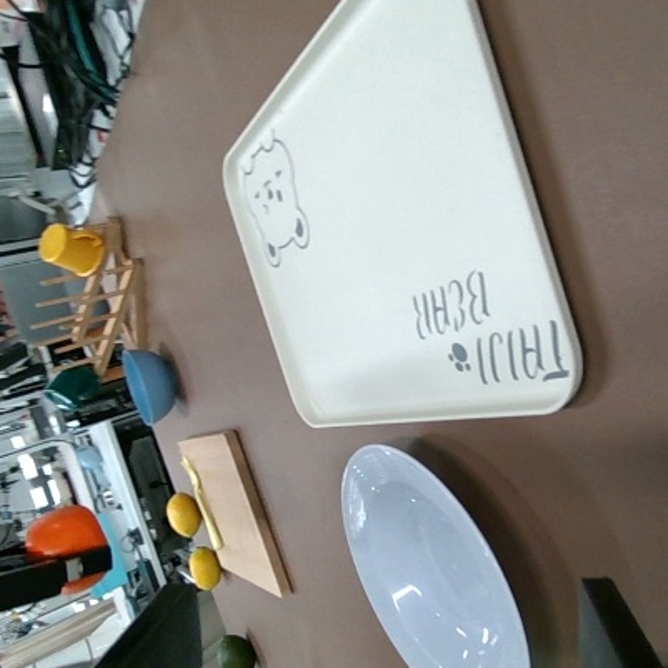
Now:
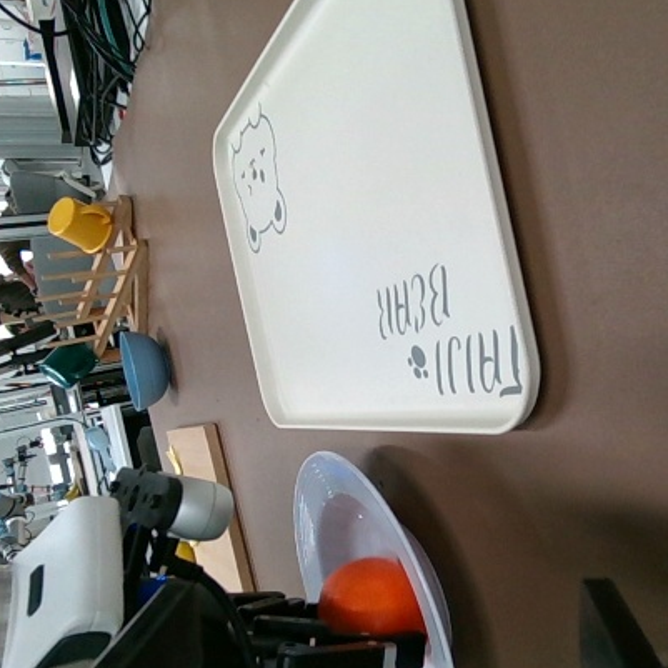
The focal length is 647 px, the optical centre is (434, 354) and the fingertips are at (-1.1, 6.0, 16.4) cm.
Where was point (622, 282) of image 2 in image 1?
[651, 276]
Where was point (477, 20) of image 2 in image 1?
[499, 53]
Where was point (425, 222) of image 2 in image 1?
[460, 233]
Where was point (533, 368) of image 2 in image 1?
[577, 355]
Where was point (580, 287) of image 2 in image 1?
[613, 283]
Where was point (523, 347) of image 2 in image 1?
[566, 337]
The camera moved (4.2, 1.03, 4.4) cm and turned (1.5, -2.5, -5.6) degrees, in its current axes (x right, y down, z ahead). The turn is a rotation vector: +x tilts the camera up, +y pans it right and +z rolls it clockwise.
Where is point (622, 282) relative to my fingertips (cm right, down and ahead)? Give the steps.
In image 1: (651, 276)
Lens distortion: small
With the camera's turn undone = (651, 276) rotated by (-1.5, 2.5, 5.6) degrees = (688, 315)
Parallax in x = 688 − 622 = 66 px
Pixels from centre = 688 − 434 = 254 px
Depth = (focal length × move right − pixels from centre × move ahead) ÷ parallax = (647 × 4.2 − 254 × 4.4) ÷ 66 = (2717.4 − 1117.6) ÷ 66 = 1599.8 ÷ 66 = 24.2 cm
Right of the camera = (x − centre x) × depth ÷ focal length = (622 − 434) × 24.2 ÷ 647 = 7.0 cm
Down from the camera = (y − centre y) × depth ÷ focal length = (282 − 354) × 24.2 ÷ 647 = -2.7 cm
From the fingertips = (right, down, depth) − fingertips = (7.0, -2.7, 24.2) − (-1.1, 6.0, 16.4) = (8.1, -8.7, 7.8) cm
Would closing now pinch that exact spot? no
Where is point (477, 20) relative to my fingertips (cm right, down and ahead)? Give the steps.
In image 1: (499, 53)
Lens distortion: small
With the camera's turn undone = (499, 53) rotated by (-1.5, 2.5, 5.6) degrees = (555, 81)
Parallax in x = 555 − 477 = 78 px
Pixels from centre = 555 − 434 = 121 px
Depth = (focal length × move right − pixels from centre × move ahead) ÷ parallax = (647 × 4.2 − 121 × 4.4) ÷ 78 = (2717.4 − 532.4) ÷ 78 = 2185 ÷ 78 = 28.0 cm
Right of the camera = (x − centre x) × depth ÷ focal length = (477 − 434) × 28.0 ÷ 647 = 1.9 cm
Down from the camera = (y − centre y) × depth ÷ focal length = (20 − 354) × 28.0 ÷ 647 = -14.5 cm
From the fingertips = (right, down, depth) − fingertips = (1.9, -14.5, 28.0) − (-1.1, 6.0, 16.4) = (3.0, -20.5, 11.6) cm
Would closing now pinch that exact spot? no
